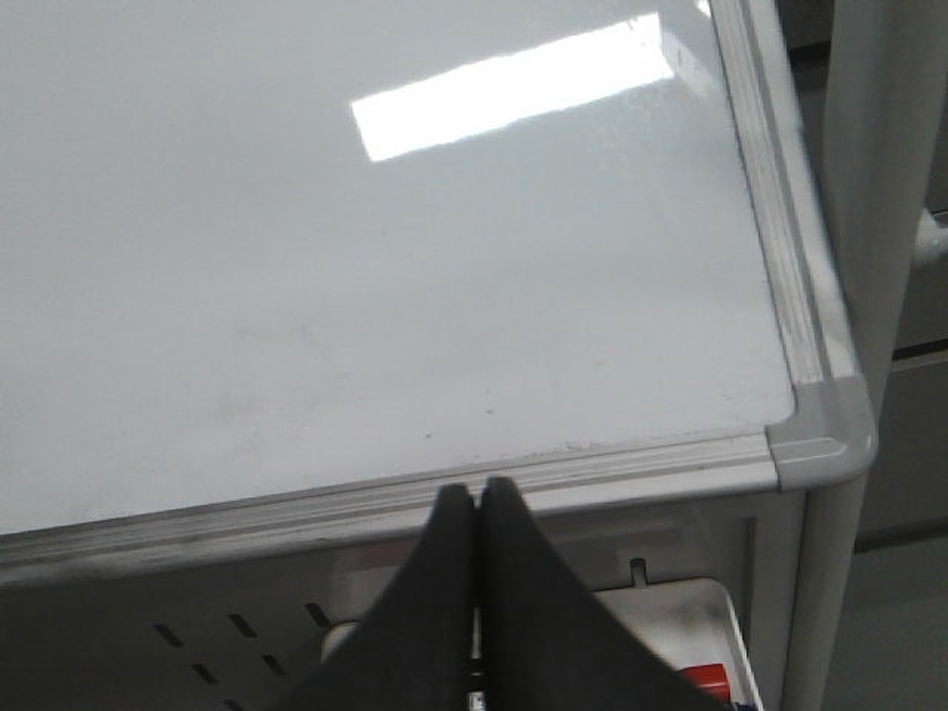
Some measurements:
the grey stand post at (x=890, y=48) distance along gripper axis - 9.0 cm
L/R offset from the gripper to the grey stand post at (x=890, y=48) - right: 10.0 cm
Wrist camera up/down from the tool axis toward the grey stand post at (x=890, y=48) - up
